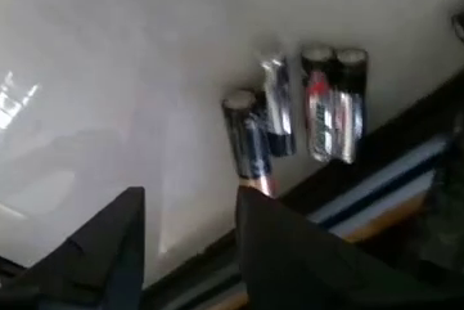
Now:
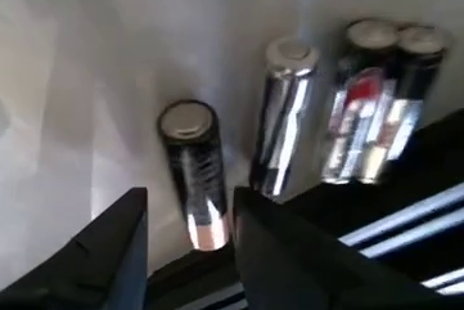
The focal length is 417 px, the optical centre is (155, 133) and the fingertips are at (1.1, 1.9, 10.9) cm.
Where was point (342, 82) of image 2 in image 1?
[305, 83]
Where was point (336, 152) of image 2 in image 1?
[314, 132]
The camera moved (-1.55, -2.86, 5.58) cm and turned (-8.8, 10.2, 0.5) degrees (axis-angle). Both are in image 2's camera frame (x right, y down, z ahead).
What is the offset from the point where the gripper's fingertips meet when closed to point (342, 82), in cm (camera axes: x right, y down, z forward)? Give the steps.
In image 1: (305, 83)
Lens distortion: small
Without the rotation = (305, 83) rotated by (8.8, -10.2, -0.5) degrees = (228, 19)
Shift in x = 228 − 342 = -114 px
Pixels from centre = 228 − 155 = 73 px
Depth = (focal length × move right − pixels from centre × move ahead) / shift = (417 × (-1.55) − 73 × 5.58) / (-114) = (-646.35 − 407.34) / (-114) = -1053.69 / (-114) = 9.2 cm
Right of the camera = (x − centre x) × depth / focal length = (342 − 155) × 9.2 / 417 = 4.1 cm
Down from the camera = (y − centre y) × depth / focal length = (82 − 133) × 9.2 / 417 = -1.1 cm
Offset = (right, down, depth) − fingertips = (4.1, -1.1, 9.2) − (1.1, 1.9, 10.9) = (3.0, -3.0, -1.7) cm
If I closed now, would that point be between the fingertips? no
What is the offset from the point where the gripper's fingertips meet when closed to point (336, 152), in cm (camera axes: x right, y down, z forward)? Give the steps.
In image 1: (314, 132)
Lens distortion: small
Without the rotation = (314, 132) rotated by (8.8, -10.2, -0.5) degrees = (235, 68)
Shift in x = 235 − 336 = -101 px
Pixels from centre = 235 − 155 = 80 px
Depth = (focal length × move right − pixels from centre × move ahead) / shift = (417 × (-1.55) − 80 × 5.58) / (-101) = (-646.35 − 446.4) / (-101) = -1092.75 / (-101) = 10.8 cm
Right of the camera = (x − centre x) × depth / focal length = (336 − 155) × 10.8 / 417 = 4.7 cm
Down from the camera = (y − centre y) × depth / focal length = (152 − 133) × 10.8 / 417 = 0.5 cm
Offset = (right, down, depth) − fingertips = (4.7, 0.5, 10.8) − (1.1, 1.9, 10.9) = (3.6, -1.4, -0.1) cm
If I closed now, would that point be between the fingertips? maybe
